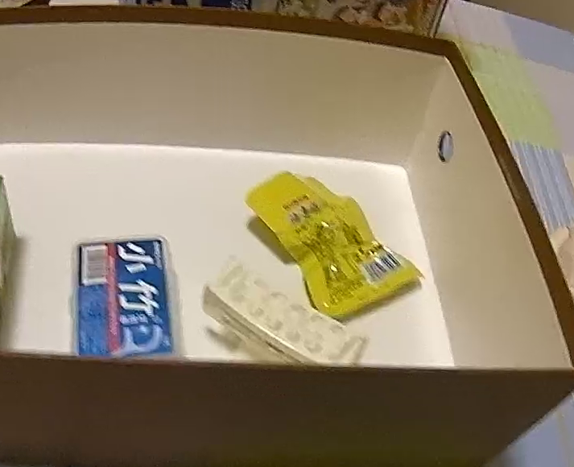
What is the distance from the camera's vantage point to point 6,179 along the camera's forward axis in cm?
39.2

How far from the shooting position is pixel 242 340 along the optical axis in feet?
1.054

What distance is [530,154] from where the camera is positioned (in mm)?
522

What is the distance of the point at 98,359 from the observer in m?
0.187

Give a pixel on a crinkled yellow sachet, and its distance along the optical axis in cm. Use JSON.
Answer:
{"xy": [332, 245], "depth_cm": 37.6}

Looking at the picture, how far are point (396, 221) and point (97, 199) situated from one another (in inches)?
8.19

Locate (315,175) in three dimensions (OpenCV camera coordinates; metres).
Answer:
(0.021, -0.043, 0.441)

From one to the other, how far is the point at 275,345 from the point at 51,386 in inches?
4.97

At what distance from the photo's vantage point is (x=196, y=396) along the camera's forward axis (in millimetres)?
211

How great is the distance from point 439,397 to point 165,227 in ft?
0.734

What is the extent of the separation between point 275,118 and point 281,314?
17.2cm

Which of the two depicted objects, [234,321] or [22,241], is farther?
[22,241]

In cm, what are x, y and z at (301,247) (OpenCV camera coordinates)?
(0.9, 0.9, 37.5)

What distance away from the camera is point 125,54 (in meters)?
0.370

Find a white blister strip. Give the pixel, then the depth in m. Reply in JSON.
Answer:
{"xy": [278, 316], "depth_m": 0.302}

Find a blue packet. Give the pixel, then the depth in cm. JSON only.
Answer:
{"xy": [125, 298], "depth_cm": 30.5}

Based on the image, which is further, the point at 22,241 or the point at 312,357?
the point at 22,241

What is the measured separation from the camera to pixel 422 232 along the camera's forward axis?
423 millimetres

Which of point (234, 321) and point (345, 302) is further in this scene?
point (345, 302)

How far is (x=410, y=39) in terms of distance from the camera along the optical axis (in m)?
0.379
